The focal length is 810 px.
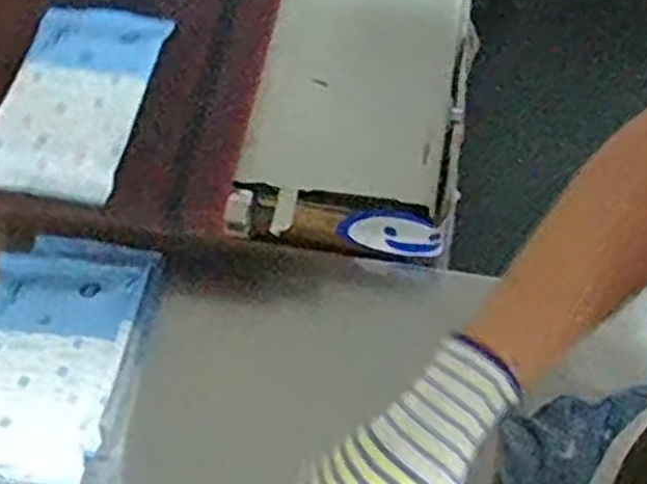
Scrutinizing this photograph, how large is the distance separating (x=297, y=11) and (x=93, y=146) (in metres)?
0.15

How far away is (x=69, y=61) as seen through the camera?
52.0 cm

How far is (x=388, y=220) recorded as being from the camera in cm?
51.9

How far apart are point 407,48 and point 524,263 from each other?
6.27 inches

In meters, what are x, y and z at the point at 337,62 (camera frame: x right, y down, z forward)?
(0.009, -0.115, 0.512)

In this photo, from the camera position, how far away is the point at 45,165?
19.28 inches

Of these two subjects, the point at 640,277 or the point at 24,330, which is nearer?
the point at 640,277

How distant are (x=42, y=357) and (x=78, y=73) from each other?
17.3 cm

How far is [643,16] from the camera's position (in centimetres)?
143.3

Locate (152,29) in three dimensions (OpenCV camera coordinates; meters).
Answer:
(-0.109, -0.138, 0.525)

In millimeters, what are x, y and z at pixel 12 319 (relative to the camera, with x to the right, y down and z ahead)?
(-186, 44, 525)

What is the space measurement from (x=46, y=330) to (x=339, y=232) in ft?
0.61

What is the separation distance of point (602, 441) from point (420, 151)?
0.24 metres

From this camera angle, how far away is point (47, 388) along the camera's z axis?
19.87 inches

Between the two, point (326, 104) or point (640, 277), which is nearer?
point (640, 277)

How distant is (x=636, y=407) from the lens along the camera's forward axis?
57.0cm

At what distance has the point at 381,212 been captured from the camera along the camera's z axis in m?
0.51

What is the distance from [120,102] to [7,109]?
0.07 meters

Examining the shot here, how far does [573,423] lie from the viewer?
0.57 meters

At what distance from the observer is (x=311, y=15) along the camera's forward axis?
519 mm
